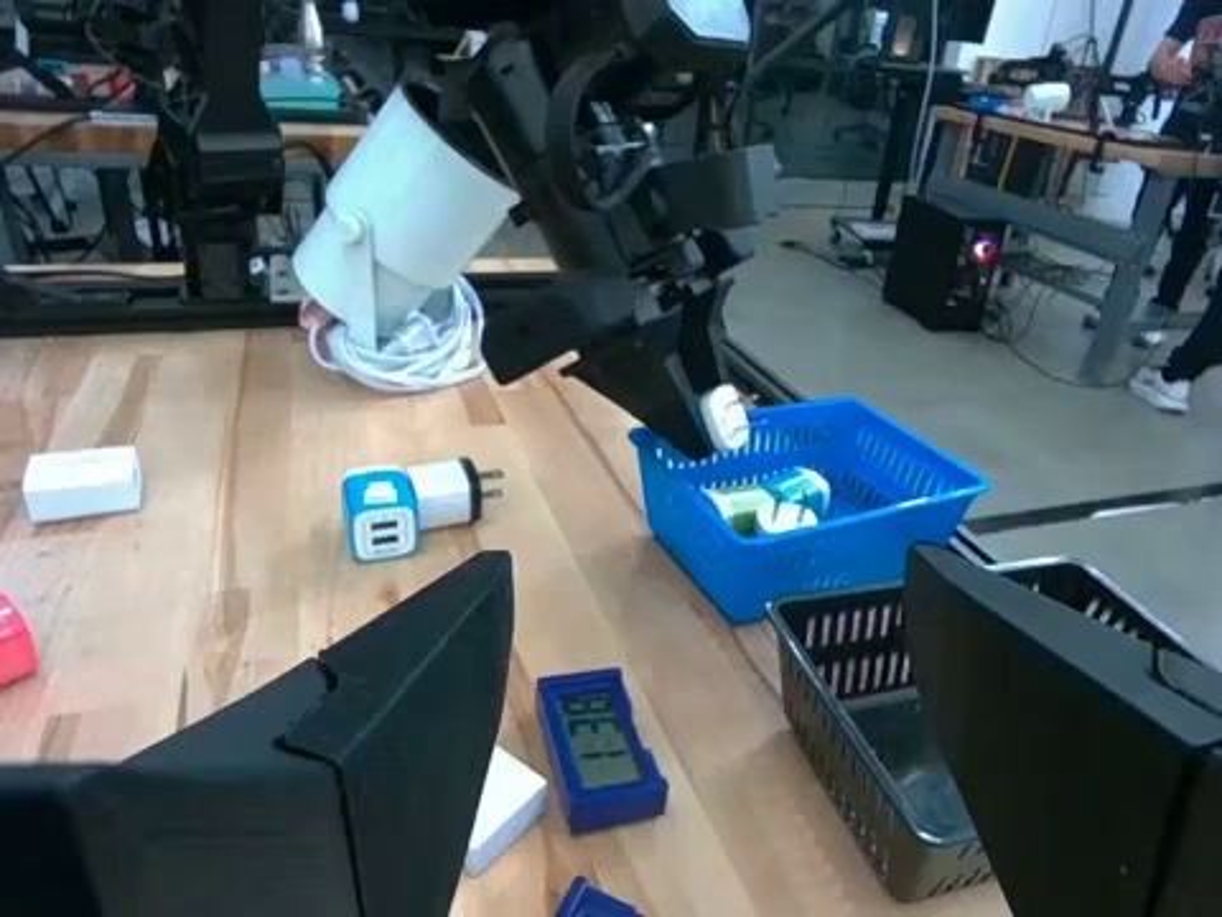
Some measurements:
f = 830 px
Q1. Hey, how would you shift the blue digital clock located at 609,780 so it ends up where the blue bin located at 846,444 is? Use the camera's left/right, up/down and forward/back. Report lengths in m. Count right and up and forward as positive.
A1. (0.131, 0.122, 0.197)

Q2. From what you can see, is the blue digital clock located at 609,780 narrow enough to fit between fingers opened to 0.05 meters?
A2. yes

